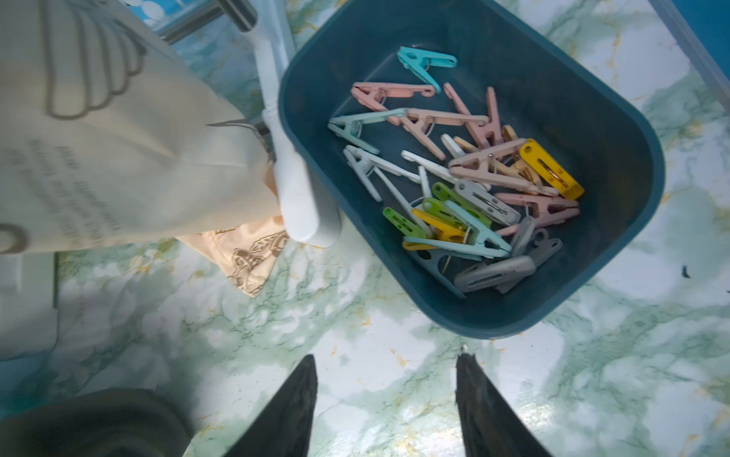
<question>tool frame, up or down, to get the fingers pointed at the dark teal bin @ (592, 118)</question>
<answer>up</answer>
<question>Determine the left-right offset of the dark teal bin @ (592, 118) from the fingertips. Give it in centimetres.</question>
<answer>right 13.7</answer>
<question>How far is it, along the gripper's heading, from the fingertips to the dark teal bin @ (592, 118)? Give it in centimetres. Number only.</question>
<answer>11.5</answer>
